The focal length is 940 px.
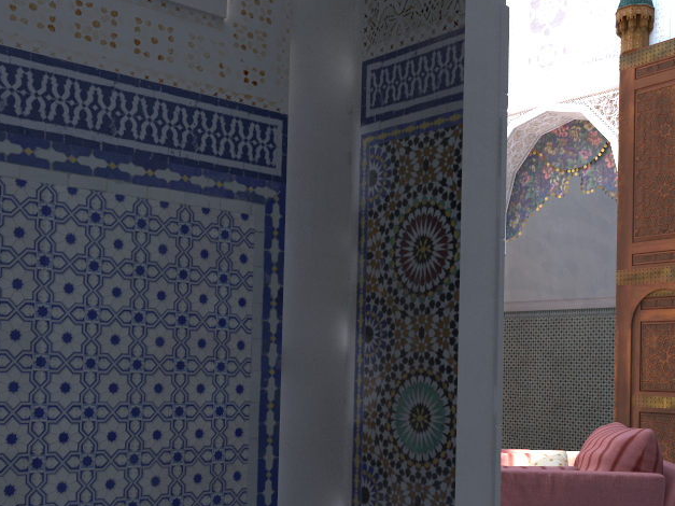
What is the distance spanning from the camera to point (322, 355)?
1.36 meters

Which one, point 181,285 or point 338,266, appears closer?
point 181,285

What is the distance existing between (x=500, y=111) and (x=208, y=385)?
0.51m

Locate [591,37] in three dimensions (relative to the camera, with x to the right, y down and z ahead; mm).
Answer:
(1392, -1174, 5264)

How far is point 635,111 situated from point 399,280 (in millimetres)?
3939

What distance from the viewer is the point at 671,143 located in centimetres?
469

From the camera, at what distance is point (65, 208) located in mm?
1114

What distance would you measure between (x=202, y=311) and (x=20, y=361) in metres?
0.24

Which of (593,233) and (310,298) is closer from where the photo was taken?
(310,298)

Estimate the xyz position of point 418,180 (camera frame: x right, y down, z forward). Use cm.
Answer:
(11, -10, 131)

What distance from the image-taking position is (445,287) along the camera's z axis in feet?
4.10

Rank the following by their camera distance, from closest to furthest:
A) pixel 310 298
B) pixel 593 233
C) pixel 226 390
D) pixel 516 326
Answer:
pixel 226 390, pixel 310 298, pixel 593 233, pixel 516 326

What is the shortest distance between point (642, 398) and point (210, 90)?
3.93 meters

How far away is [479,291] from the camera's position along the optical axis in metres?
1.14

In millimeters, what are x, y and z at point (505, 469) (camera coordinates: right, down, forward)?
(533, 687, 2933)

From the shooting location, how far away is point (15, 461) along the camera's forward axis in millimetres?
1048

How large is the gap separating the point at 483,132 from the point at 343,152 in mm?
301

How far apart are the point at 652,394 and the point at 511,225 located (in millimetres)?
1640

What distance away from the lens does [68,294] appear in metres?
1.11

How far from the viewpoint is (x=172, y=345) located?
119 centimetres

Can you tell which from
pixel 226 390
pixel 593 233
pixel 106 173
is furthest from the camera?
pixel 593 233

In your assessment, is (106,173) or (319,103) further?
(319,103)

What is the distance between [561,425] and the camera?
7.87 metres
